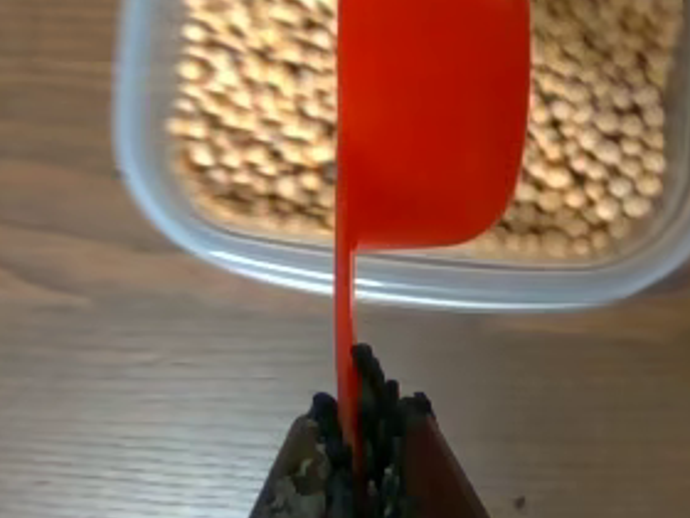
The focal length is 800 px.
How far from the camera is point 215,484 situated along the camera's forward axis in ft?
0.954

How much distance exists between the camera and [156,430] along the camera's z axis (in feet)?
0.956

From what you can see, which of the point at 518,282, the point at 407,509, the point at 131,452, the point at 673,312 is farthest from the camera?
the point at 131,452

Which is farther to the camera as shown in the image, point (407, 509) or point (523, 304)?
point (523, 304)

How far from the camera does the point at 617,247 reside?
8.35 inches

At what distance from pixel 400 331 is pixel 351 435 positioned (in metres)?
0.192

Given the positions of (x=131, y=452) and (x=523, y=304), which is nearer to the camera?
(x=523, y=304)

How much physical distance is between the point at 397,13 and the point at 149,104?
12.3 centimetres

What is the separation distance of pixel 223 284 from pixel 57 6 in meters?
0.119

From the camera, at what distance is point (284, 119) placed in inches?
8.86

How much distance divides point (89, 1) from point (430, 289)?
0.557 feet

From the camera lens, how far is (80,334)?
292 mm

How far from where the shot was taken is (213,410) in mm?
289

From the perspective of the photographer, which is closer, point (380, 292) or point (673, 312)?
point (380, 292)

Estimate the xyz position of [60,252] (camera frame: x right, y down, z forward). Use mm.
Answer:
(-103, -3, 290)

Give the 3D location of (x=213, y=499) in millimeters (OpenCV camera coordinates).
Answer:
(-47, 84, 291)

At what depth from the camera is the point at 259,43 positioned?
224mm

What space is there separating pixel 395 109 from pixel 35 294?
0.222 m

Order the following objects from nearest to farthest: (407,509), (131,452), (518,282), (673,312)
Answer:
(407,509), (518,282), (673,312), (131,452)

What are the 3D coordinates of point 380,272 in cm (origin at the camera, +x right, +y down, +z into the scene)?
(0.9, 0.3, 21.4)

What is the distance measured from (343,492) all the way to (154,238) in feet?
0.718

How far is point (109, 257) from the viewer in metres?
0.289

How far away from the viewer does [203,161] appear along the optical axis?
8.73 inches
